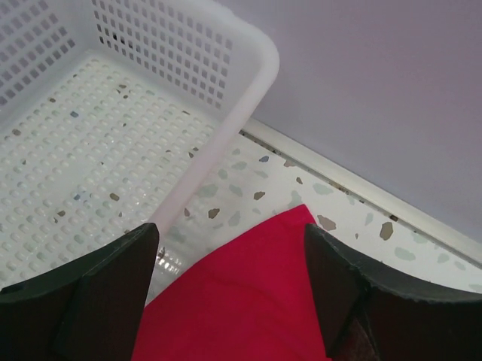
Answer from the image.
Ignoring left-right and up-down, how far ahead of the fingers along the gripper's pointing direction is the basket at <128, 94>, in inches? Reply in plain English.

In the pointing direction, the distance still to close between the jaws and the basket at <128, 94> is 8.2 inches.

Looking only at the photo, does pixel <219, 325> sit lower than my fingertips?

Yes.

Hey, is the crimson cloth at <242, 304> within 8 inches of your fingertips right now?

yes

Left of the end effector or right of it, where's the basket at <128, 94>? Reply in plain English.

Horizontally, the basket at <128, 94> is offset from the gripper to the left.

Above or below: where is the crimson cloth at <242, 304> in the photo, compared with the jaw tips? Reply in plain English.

In the photo, the crimson cloth at <242, 304> is below the jaw tips.

